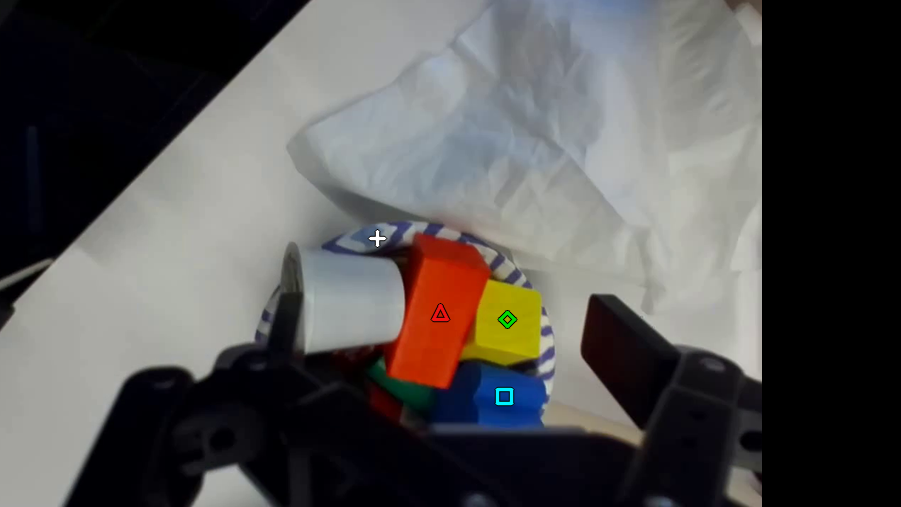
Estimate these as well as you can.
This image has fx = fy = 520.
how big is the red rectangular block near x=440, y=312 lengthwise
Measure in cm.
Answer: about 6.2 cm
